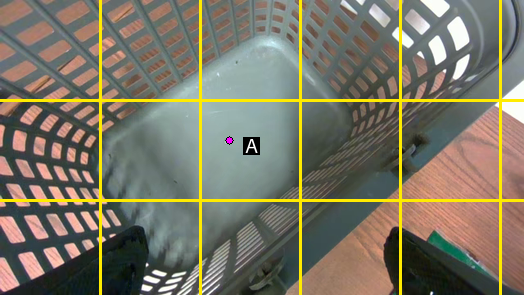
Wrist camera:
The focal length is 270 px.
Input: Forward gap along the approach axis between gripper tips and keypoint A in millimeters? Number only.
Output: 298
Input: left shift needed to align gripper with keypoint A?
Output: Yes
